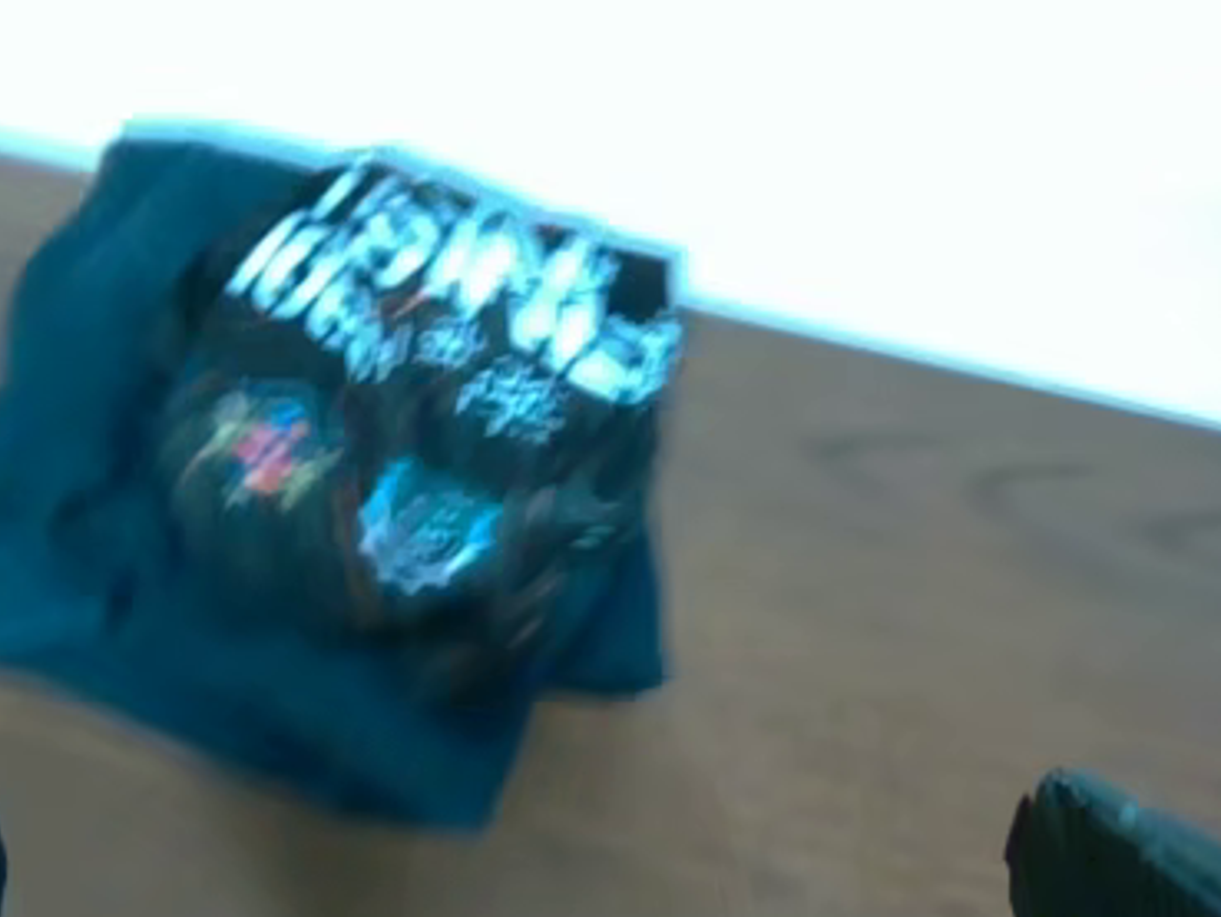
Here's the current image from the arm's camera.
For someone facing the lens head-on, which arm, right or left, would have to reach across their body to touch the cloth at (x=309, y=534)? -> left
Would turning the camera to the left make the cloth at (x=309, y=534) drift toward the edge of the frame? -> no
What sign is the blue garment at (x=309, y=700)'s horizontal offset from centre if rightward counts as positive, positive or negative? -> negative
If you counted objects on each side of the photo's vertical midline, which side's count, right or left, would leave out the blue garment at (x=309, y=700)? -> right
